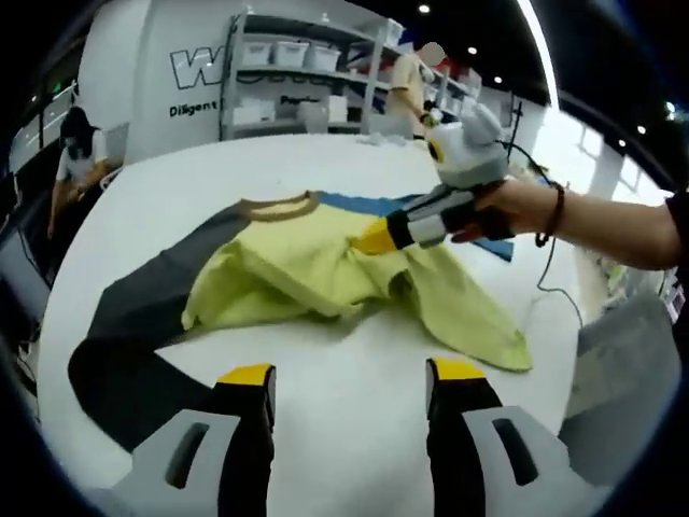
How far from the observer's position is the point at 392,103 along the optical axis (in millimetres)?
1331

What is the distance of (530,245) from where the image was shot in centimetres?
41.5

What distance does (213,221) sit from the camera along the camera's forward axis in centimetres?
27.3

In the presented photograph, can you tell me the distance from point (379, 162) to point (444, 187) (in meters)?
0.51

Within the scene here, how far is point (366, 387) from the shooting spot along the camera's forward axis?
152 mm

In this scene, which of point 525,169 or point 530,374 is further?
point 525,169

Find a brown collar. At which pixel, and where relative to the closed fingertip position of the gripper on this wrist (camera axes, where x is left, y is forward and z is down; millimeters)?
[277,208], offset (107, 206, -127)

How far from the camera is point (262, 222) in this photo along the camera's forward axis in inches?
11.70

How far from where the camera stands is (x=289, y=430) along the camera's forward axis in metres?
0.12

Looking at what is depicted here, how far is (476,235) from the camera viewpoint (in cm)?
22.9

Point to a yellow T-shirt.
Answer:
(312,275)

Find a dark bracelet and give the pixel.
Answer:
(558,211)

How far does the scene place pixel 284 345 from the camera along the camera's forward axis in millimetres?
171

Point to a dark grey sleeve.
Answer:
(128, 322)

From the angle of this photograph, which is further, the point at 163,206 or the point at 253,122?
the point at 253,122

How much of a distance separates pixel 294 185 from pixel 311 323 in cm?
31.7

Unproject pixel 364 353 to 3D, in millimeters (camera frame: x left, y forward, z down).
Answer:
(-12, 175, 77)

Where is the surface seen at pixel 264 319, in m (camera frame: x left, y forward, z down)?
(0.074, 0.185, 0.053)

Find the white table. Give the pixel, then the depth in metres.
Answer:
(355, 430), 0.125 metres

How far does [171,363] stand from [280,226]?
216 mm

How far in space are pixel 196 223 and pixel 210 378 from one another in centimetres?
24.1

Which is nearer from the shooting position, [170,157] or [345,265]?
[345,265]

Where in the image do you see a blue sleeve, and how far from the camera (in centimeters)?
(355, 203), 38.8 centimeters
